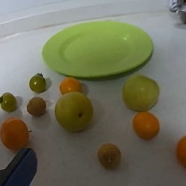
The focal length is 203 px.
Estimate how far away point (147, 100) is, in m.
0.26
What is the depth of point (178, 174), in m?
0.20
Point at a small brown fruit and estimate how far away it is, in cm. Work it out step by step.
Pixel: (109, 156)
Edges: (97, 156), (121, 156)
Size in pixels = 121 − 97 = 24 px
Physical size ≈ 2.5 cm
Depth = focal length × physical size ÷ size in pixels = 203 × 2.5 ÷ 24 = 21.1 cm
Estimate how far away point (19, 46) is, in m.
0.45
